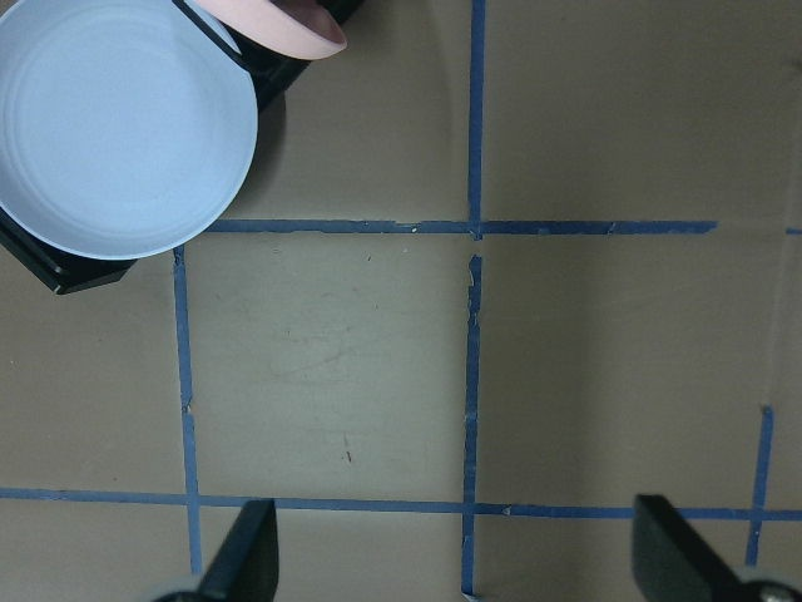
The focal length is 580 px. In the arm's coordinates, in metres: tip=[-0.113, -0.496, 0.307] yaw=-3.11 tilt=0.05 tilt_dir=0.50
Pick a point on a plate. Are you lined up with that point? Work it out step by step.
Plate: pixel (129, 116)
Spot straight below the gripper: (438, 322)
Offset right in the picture ≈ -0.235 m
Offset up in the picture ≈ 0.165 m
Picture right, in the arm's axes = (cos(yaw), sin(yaw)) = (cos(-3.11), sin(-3.11)) = (-1.000, -0.032)
Picture up, in the arm's axes = (-sin(yaw), cos(yaw)) = (0.032, -1.000)
Move = offset right × picture right + offset up × picture up = -0.235 × (-1.000, -0.032) + 0.165 × (0.032, -1.000) = (0.240, -0.157) m
Goal = tip + move = (-0.113, -0.496) + (0.240, -0.157) = (0.127, -0.653) m
Length of the move = √(0.240² + (-0.157)²) = 0.287 m
Lined up (within 0.02 m)? 0.287 ≥ 0.02, so no
